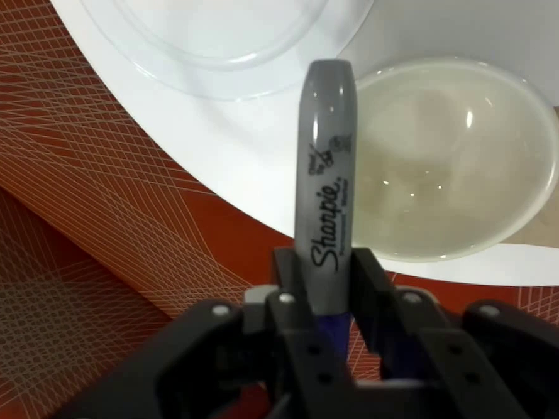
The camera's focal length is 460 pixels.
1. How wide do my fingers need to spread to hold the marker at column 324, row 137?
about 19mm
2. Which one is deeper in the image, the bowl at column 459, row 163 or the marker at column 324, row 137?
the bowl
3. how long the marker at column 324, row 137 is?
about 87mm
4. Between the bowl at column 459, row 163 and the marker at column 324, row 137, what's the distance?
about 172mm
